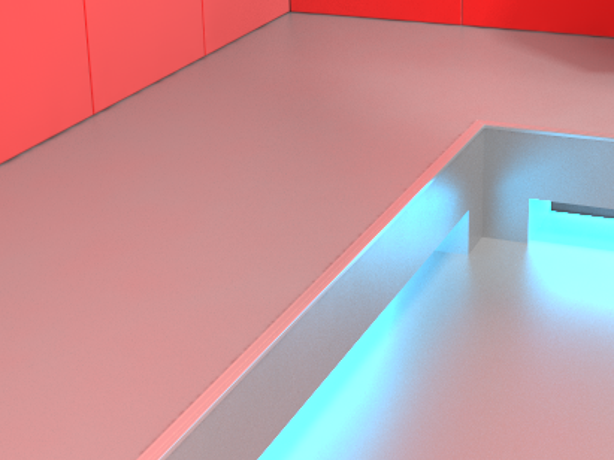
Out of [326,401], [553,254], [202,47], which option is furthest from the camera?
[202,47]

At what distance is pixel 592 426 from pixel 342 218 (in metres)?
0.54

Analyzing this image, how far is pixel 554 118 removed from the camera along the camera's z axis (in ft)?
8.95

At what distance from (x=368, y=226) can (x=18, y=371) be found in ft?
2.21

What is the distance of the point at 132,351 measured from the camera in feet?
6.04

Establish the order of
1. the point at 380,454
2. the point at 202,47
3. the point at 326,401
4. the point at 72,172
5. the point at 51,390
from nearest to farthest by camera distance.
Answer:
1. the point at 51,390
2. the point at 380,454
3. the point at 326,401
4. the point at 72,172
5. the point at 202,47

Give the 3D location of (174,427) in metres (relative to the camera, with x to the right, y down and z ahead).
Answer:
(-0.16, 0.24, 1.65)

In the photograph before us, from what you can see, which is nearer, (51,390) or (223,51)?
(51,390)

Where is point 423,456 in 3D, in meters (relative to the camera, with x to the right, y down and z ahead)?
(0.18, 0.34, 2.03)

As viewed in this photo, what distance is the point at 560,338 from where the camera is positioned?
93.1 inches

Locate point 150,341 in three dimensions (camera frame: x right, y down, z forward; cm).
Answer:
(-22, 15, 187)

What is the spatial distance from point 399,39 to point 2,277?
1.56 meters

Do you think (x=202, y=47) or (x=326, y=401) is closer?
(x=326, y=401)

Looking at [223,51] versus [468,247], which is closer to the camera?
[468,247]

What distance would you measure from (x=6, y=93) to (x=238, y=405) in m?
1.03

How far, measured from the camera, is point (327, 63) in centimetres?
317

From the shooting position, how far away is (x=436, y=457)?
2.03 m

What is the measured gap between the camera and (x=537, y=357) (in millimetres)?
2303

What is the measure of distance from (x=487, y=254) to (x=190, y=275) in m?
0.85

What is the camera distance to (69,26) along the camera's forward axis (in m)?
2.71

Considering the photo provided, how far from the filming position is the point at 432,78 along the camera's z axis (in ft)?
9.94

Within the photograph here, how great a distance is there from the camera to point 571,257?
2686 millimetres

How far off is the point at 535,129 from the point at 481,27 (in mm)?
862
